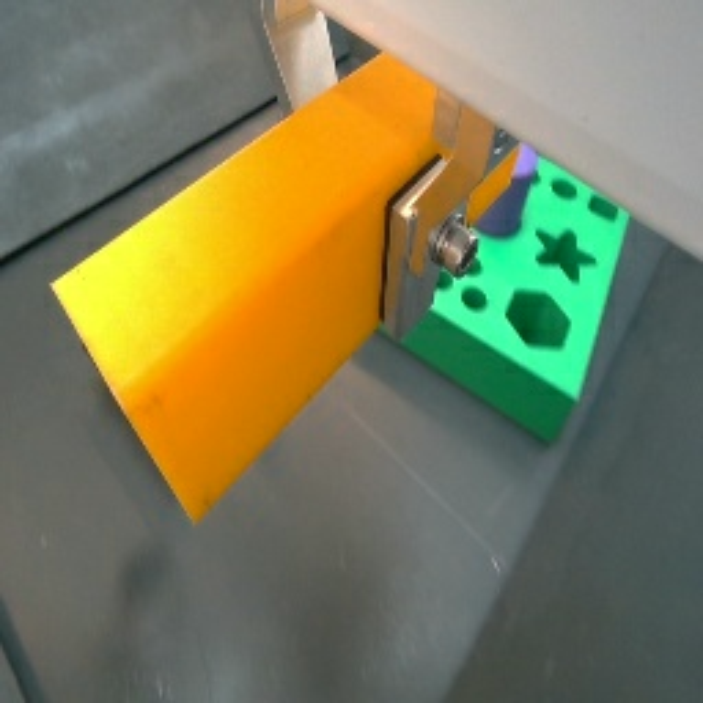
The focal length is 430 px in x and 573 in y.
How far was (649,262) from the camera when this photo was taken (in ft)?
1.513

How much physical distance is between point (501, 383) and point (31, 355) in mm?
409

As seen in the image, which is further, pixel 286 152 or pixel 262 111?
pixel 262 111

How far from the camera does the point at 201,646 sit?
0.889 feet

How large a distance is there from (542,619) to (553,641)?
14 millimetres

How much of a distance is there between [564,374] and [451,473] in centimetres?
10.2

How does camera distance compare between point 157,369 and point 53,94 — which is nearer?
point 157,369

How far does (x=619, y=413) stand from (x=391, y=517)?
0.626 feet

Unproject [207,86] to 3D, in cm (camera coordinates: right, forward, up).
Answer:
(-17.7, 55.3, 25.8)

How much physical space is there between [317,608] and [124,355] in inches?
9.33

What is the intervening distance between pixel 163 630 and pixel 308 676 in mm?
97

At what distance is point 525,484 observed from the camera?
331mm

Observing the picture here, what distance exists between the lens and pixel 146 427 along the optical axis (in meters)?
0.091

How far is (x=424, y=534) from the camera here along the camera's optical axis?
311 millimetres

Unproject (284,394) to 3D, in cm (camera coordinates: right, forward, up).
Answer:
(-1.7, 12.5, -0.9)

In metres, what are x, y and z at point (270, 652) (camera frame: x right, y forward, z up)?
(-0.046, 0.271, -0.144)

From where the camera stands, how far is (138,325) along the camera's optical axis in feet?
0.296

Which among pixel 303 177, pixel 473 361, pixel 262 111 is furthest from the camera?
pixel 262 111

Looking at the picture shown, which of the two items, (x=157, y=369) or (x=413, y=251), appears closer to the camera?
(x=157, y=369)

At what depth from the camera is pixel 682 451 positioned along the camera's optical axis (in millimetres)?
274

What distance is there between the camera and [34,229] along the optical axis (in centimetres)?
44.5

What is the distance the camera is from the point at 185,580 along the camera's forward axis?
0.291 meters

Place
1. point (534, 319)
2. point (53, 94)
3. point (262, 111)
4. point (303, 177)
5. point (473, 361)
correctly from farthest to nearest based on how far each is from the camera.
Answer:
point (262, 111) > point (53, 94) > point (534, 319) > point (473, 361) > point (303, 177)
